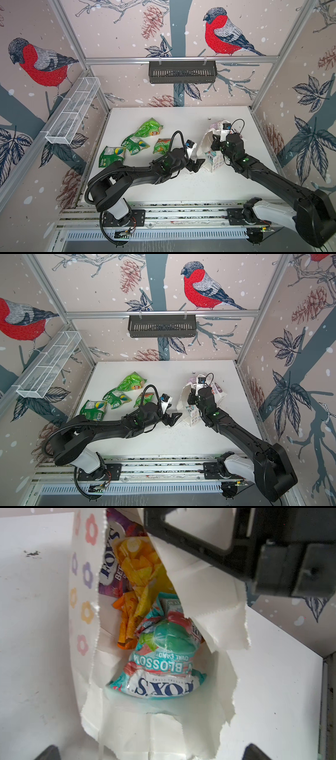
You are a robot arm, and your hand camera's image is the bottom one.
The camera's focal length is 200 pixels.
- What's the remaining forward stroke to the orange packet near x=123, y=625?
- 20.9 centimetres
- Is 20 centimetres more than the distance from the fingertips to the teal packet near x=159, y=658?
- yep
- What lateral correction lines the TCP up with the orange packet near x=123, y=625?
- left 3.6 centimetres
